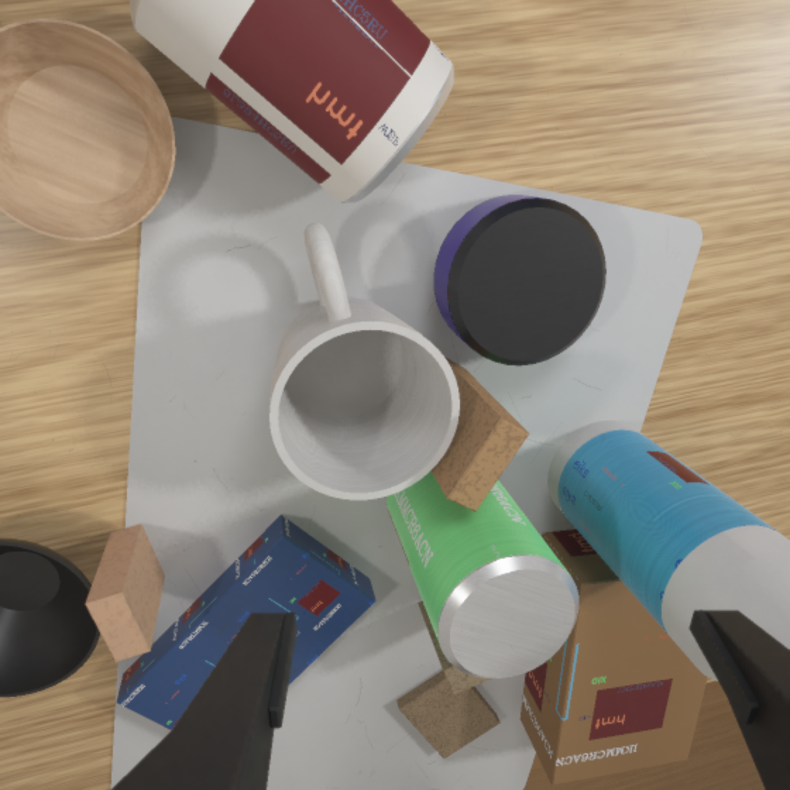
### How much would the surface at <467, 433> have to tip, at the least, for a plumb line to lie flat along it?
~0°

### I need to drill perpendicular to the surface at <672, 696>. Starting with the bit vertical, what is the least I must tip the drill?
~0°

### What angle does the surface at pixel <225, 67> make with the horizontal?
~47°

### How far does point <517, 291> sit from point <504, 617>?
~15.4 centimetres

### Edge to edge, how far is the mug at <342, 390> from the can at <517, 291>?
~2.0 centimetres

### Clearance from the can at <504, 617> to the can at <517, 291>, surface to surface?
~5.9 centimetres

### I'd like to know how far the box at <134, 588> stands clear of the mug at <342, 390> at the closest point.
~10.3 centimetres

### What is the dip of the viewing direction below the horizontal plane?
~66°

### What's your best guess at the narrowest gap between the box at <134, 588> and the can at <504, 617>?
~13.4 centimetres

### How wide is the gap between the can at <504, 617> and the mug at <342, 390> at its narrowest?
~2.8 centimetres

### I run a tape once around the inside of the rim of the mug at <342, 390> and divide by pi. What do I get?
~7.7 centimetres

